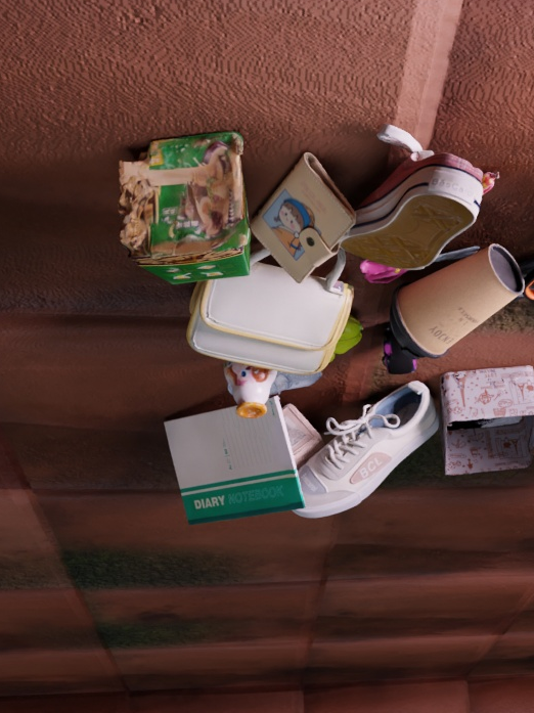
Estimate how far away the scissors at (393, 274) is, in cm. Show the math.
Edge pixels: (359, 265), (480, 249)
Actual span parallel to the image plane ~ 13.3 cm
Span in pixels = sqrt((480 - 359)**2 + (265 - 249)**2) = 122 px
Focal length ~ 940 px
Distance = focal length * actual span / span in pixels = 940 * 13.3 / 122 = 102.5 cm
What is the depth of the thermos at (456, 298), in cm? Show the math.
Edge pixels: (391, 335), (521, 273)
Actual span parallel to the image plane ~ 15.7 cm
Span in pixels = sqrt((521 - 391)**2 + (335 - 273)**2) = 144 px
Distance = focal length * actual span / span in pixels = 940 * 15.7 / 144 = 102.5 cm
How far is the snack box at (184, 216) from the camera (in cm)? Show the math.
Edge pixels: (182, 136), (182, 284)
Actual span parallel to the image plane ~ 13.7 cm
Span in pixels = 284 - 136 = 148 px
Distance = focal length * actual span / span in pixels = 940 * 13.7 / 148 = 87.0 cm
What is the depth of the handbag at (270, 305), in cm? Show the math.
Edge pixels: (190, 310), (351, 310)
Actual span parallel to the image plane ~ 17.3 cm
Span in pixels = 351 - 190 = 161 px
Distance = focal length * actual span / span in pixels = 940 * 17.3 / 161 = 101.0 cm
